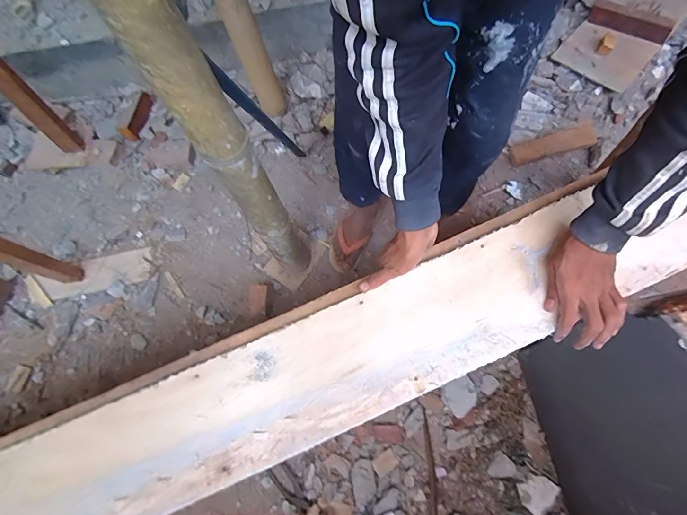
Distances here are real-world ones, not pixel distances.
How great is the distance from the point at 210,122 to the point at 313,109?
2.463ft

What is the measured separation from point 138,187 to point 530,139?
1134 millimetres

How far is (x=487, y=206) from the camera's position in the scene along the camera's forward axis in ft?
3.38

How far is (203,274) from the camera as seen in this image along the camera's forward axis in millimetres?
1039

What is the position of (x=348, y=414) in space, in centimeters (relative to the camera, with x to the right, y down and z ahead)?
(0.8, 18.6, 45.4)

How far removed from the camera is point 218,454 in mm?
462

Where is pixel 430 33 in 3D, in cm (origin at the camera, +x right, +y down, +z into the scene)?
(7.8, -20.0, 32.8)

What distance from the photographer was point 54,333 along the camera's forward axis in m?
0.98

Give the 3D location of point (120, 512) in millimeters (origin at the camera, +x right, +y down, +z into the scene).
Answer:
(-248, 286, 455)

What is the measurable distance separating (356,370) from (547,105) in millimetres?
1036

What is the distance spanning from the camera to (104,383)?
0.95 meters

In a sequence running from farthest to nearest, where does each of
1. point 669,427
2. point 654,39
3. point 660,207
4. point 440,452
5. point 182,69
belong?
point 654,39
point 440,452
point 669,427
point 182,69
point 660,207

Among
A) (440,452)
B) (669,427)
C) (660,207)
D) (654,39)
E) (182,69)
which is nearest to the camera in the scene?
(660,207)

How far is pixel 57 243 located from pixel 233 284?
474mm

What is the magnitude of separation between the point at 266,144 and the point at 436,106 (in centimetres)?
86.0

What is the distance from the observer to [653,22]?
3.411ft

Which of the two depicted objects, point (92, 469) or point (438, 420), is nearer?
point (92, 469)

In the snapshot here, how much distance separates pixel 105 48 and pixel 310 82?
0.58 m

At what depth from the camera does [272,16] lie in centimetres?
114.3

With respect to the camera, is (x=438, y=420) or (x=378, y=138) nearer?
(x=378, y=138)

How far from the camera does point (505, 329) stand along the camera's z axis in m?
0.46

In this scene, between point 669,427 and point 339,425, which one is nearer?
point 339,425

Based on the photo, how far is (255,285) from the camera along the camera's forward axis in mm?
956
